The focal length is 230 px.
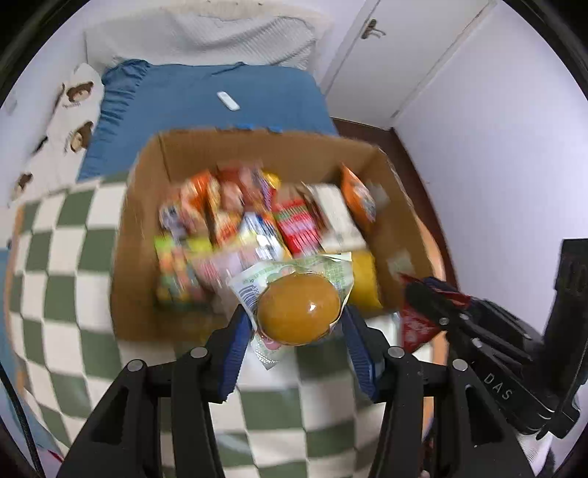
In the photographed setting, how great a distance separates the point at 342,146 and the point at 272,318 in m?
0.284

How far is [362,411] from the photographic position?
26.1 cm

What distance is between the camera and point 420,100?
1454mm

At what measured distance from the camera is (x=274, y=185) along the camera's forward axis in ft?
1.099

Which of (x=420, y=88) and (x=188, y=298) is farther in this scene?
(x=420, y=88)

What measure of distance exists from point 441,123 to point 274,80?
1.349 metres

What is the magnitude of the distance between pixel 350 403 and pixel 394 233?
0.254m

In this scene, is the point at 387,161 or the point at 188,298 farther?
the point at 387,161

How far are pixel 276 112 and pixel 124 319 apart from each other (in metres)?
1.025

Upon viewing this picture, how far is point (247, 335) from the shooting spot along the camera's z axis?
4.23 inches

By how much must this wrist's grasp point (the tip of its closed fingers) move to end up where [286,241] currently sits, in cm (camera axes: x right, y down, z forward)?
(-1.1, -4.4, 18.5)

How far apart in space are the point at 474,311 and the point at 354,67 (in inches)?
69.76

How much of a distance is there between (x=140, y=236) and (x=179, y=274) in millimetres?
64

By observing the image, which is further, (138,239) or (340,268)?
(138,239)

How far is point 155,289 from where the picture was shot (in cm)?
23.4

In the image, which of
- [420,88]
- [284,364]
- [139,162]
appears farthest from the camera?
[420,88]

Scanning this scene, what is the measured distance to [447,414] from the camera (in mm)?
49

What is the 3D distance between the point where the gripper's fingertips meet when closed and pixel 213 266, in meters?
0.129

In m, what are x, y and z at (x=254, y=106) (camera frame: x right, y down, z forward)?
(-0.187, -0.658, 0.889)

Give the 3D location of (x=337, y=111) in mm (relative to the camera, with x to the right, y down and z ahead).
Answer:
(364, -1176, 1673)

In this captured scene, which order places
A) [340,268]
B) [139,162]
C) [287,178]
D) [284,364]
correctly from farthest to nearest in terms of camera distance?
[287,178], [284,364], [139,162], [340,268]

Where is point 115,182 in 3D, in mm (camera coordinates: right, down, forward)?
(-293, -107, 272)

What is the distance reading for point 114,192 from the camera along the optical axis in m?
0.265

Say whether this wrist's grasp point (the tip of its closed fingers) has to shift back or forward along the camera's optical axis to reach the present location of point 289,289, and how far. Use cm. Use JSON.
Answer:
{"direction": "back", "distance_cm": 2.3}

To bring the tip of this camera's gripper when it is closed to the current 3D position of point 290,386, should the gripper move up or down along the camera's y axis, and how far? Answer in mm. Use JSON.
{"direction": "down", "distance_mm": 143}

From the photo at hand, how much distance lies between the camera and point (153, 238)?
0.786 feet

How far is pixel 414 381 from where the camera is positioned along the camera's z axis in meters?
0.062
